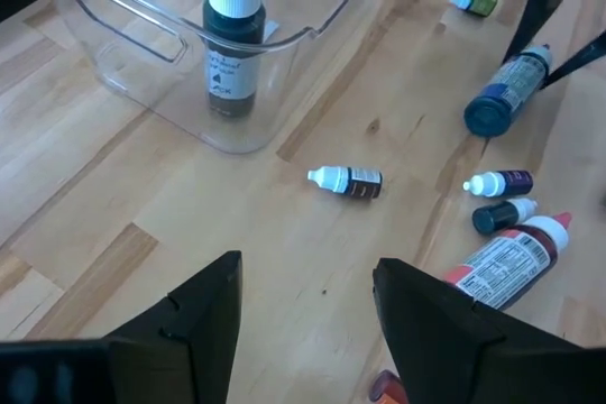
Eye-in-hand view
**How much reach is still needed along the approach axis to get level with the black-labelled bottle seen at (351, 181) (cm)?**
Close to 13.4 centimeters.

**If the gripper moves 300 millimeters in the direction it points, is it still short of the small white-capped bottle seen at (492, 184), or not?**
no

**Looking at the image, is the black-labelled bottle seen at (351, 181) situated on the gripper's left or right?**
My answer: right.

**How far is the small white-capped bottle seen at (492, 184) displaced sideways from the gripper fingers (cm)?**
My estimate is 14.1 centimeters to the right.

